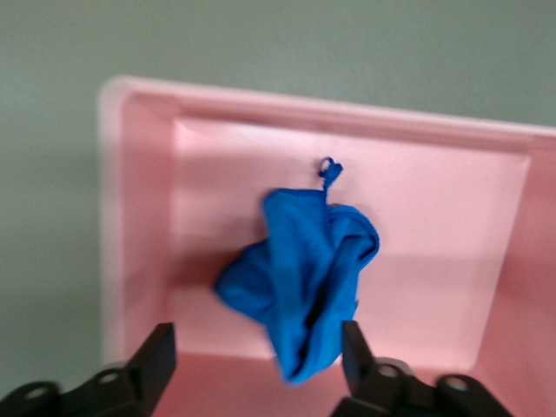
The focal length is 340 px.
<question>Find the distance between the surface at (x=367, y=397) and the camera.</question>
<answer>0.093 m</answer>
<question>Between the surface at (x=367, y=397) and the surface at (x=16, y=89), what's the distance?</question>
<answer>0.320 m</answer>
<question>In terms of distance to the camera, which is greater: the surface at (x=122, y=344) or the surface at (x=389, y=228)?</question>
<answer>The surface at (x=389, y=228)</answer>
